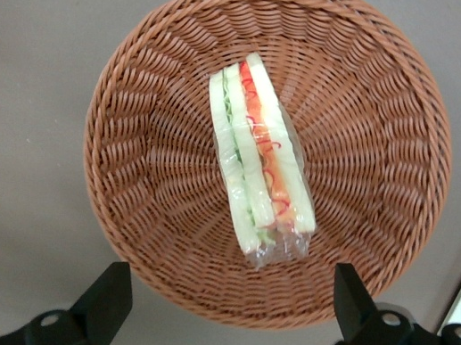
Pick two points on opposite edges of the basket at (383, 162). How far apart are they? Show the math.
Physical size ≈ 28.9 cm
Opposite edges: (106, 236), (426, 67)
Apparent size = √((426 − 106)² + (236 − 67)²) = 362 px
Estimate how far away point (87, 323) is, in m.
0.112
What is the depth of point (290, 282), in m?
0.331
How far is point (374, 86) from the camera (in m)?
0.289
